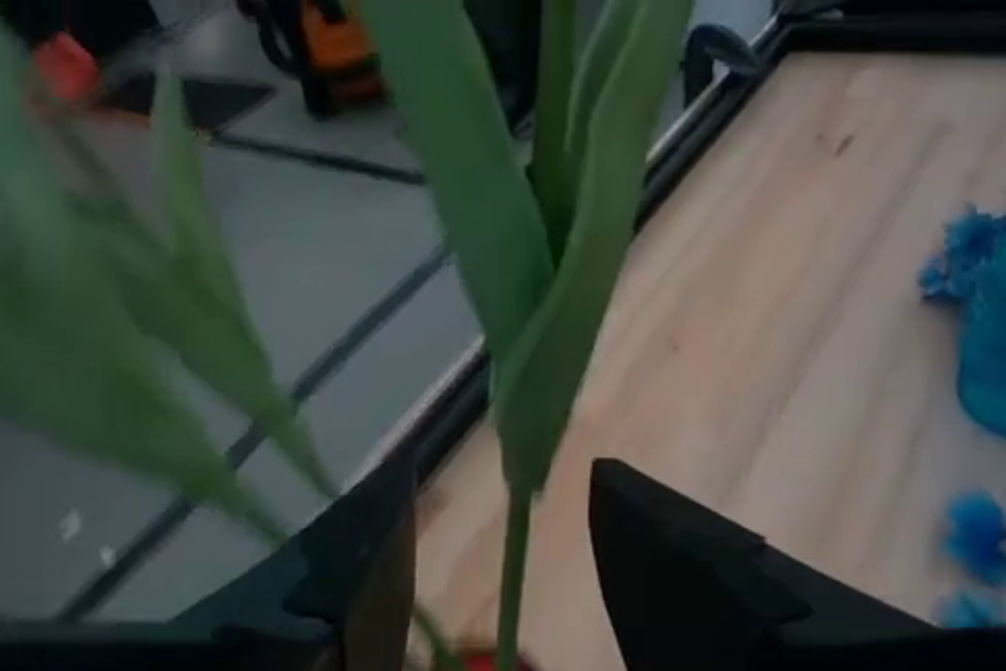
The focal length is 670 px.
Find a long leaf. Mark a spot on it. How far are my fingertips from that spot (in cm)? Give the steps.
Where the fingertips would meet: pixel (513, 494), depth ~ 11.0 cm
Long leaf: pixel (435, 69), depth ~ 8.8 cm
Ahead = object depth - fingertip depth = 8.8 - 11.0 = -2.2 cm
Right of the fingertips ~ -1.2 cm
Down from the fingertips ~ -6.0 cm
Distance = sqrt(ahead**2 + right**2 + down**2) = sqrt((-2.2)**2 + (-1.2)**2 + (-6.0)**2) = 6.5 cm
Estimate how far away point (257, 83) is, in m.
3.28
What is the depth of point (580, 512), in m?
0.31
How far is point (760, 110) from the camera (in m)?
0.50
